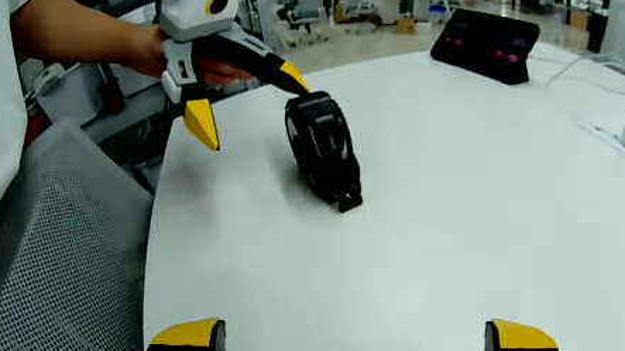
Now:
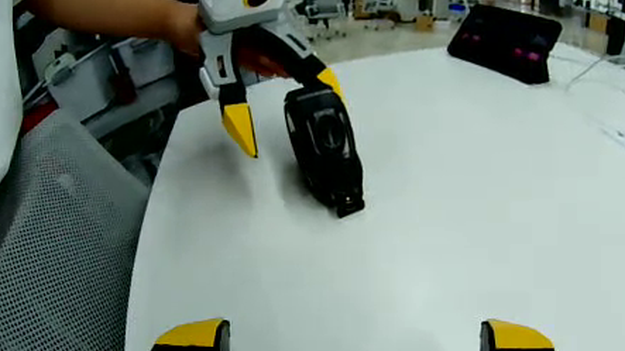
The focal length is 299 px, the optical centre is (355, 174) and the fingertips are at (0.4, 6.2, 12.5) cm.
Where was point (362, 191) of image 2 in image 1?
[360, 188]
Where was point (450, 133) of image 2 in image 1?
[437, 133]
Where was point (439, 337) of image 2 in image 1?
[436, 337]
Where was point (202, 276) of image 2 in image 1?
[215, 275]
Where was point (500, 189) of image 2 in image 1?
[485, 183]
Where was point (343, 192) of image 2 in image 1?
[343, 190]
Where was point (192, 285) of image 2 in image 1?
[206, 284]
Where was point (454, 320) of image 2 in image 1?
[452, 320]
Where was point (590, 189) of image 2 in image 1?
[570, 180]
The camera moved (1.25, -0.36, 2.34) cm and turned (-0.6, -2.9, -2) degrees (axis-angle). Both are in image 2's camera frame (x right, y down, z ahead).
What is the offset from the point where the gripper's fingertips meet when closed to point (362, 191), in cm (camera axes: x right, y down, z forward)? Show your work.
Match in image 1: (360, 188)
Lens distortion: small
Corrected for the turn = (360, 188) rotated by (0.6, 2.9, 2) degrees = (375, 185)
Parallax in x = 375 − 362 = 13 px
Pixels from centre = 375 − 355 = 20 px
Depth = (focal length × move right − pixels from centre × move ahead) ÷ parallax = (299 × 1.25 − 20 × 2.34) ÷ 13 = (373.75 − 46.8) ÷ 13 = 326.95 ÷ 13 = 25.1 cm
Right of the camera = (x − centre x) × depth ÷ focal length = (362 − 355) × 25.1 ÷ 299 = 0.6 cm
Down from the camera = (y − centre y) × depth ÷ focal length = (191 − 174) × 25.1 ÷ 299 = 1.4 cm
Offset = (right, down, depth) − fingertips = (0.6, 1.4, 25.1) − (0.4, 6.2, 12.5) = (0.2, -4.8, 12.6) cm
If I closed now, would that point be between the fingertips? no
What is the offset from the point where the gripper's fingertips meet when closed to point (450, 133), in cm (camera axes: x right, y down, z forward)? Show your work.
Match in image 1: (437, 133)
Lens distortion: small
Corrected for the turn = (437, 133) rotated by (0.6, 2.9, 2) degrees = (455, 132)
Parallax in x = 455 − 450 = 5 px, too small to triangulate
Depth ≈ 33.9 cm
Right of the camera ≈ 11.2 cm
Down from the camera ≈ -4.9 cm
Offset = (right, down, depth) − fingertips = (11.2, -4.9, 33.9) − (0.4, 6.2, 12.5) = (10.8, -11.1, 21.4) cm
If I closed now, would that point be between the fingertips? no
